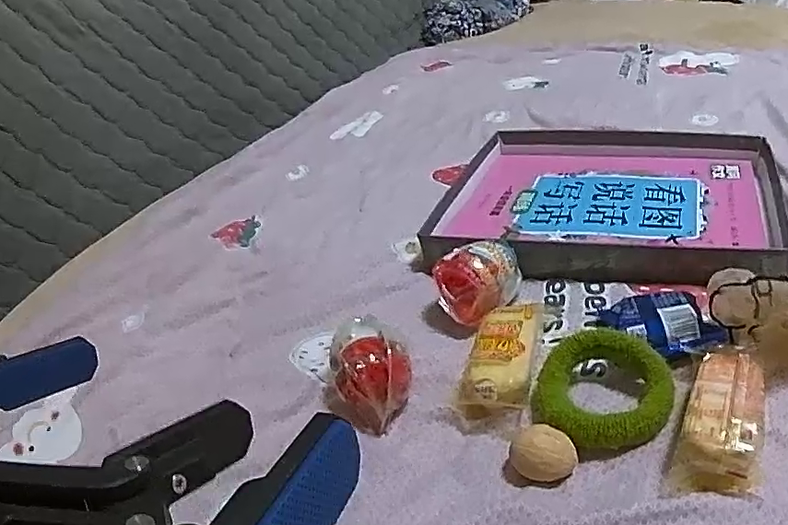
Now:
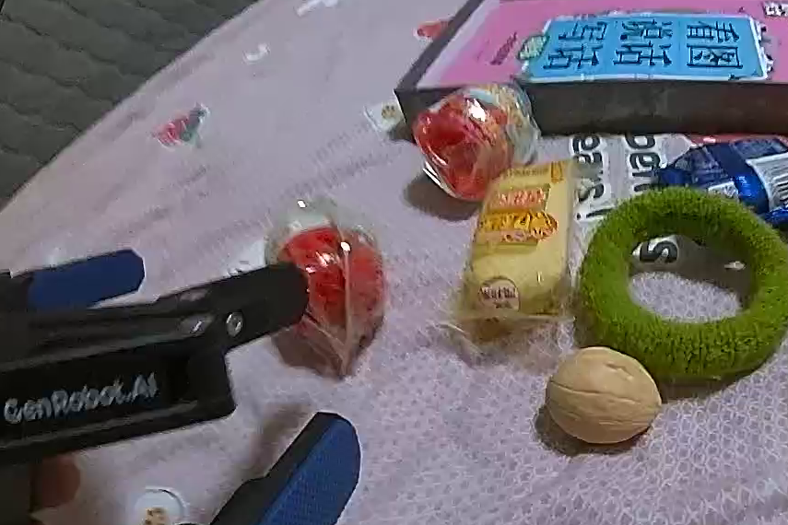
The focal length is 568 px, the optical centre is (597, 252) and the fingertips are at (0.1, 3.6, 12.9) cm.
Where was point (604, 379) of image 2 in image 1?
[542, 441]
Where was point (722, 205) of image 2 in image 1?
[630, 342]
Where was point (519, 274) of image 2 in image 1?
[498, 378]
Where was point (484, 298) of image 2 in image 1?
[475, 392]
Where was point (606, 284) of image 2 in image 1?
[553, 388]
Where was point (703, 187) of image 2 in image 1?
[623, 328]
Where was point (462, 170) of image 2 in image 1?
[465, 304]
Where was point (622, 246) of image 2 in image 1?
[565, 365]
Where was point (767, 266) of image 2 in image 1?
[653, 381]
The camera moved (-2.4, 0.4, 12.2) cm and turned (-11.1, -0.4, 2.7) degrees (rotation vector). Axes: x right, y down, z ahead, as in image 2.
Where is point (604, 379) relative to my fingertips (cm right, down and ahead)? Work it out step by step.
Match in image 1: (542, 441)
Lens distortion: too large to triangulate
Depth ~ 16.6 cm
Right of the camera = (x - centre x) * depth / focal length = (604 - 597) * 16.6 / 568 = 0.2 cm
Down from the camera = (y - centre y) * depth / focal length = (379 - 252) * 16.6 / 568 = 3.7 cm
Offset = (right, down, depth) - fingertips = (0.2, 3.7, 16.6) - (0.1, 3.6, 12.9) = (0.1, 0.1, 3.7) cm
Is that point where the fingertips would close? no
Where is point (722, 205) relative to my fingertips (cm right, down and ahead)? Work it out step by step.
Match in image 1: (630, 342)
Lens distortion: small
With the camera's turn undone = (630, 342) rotated by (11.1, 0.4, -2.7) degrees = (635, 230)
Disparity in x = 635 - 722 = -87 px
Pixels from centre = 635 - 597 = 38 px
Depth = (focal length * move right - pixels from centre * move ahead) / disparity = (568 * (-2.4) - 38 * 12.2) / (-87) = (-1363.2 - 463.6) / (-87) = -1826.8 / (-87) = 21.0 cm
Right of the camera = (x - centre x) * depth / focal length = (722 - 597) * 21.0 / 568 = 4.6 cm
Down from the camera = (y - centre y) * depth / focal length = (205 - 252) * 21.0 / 568 = -1.7 cm
Offset = (right, down, depth) - fingertips = (4.6, -1.7, 21.0) - (0.1, 3.6, 12.9) = (4.5, -5.3, 8.1) cm
Is that point where the fingertips would close? no
